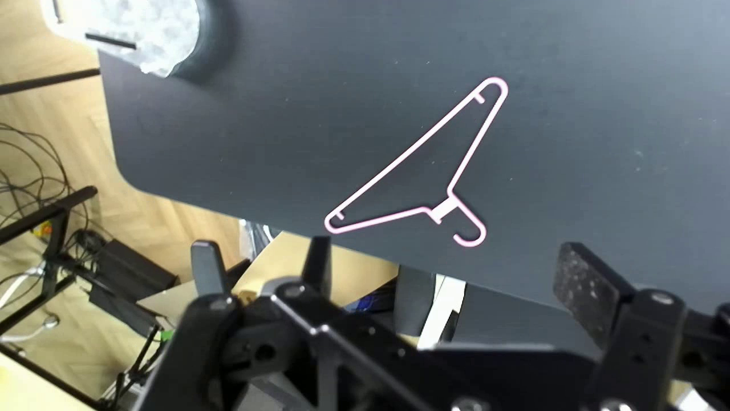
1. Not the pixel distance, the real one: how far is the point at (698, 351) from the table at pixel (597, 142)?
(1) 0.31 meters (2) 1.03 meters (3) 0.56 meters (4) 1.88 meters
(3)
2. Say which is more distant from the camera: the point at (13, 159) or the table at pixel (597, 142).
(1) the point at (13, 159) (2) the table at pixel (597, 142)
(1)
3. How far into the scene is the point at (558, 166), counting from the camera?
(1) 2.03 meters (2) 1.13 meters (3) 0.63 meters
(3)
